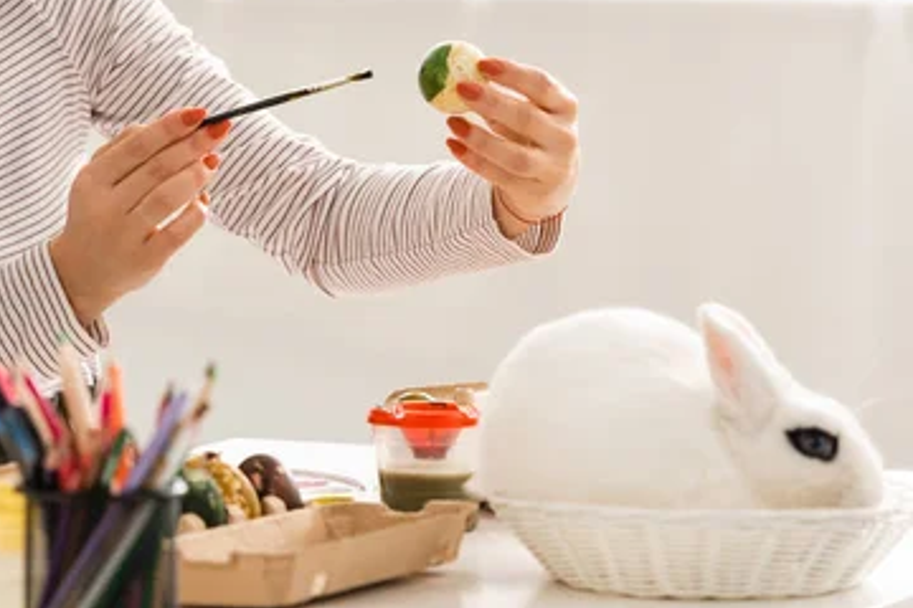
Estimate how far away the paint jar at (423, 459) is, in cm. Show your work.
Endpoints: (411, 392), (411, 511)
True span ≈ 7.7 cm
Apparent span = 511 - 392 = 119 px
Focal length ≈ 3790 px
Depth = focal length * true span / apparent span = 3790 * 7.7 / 119 = 245.2 cm
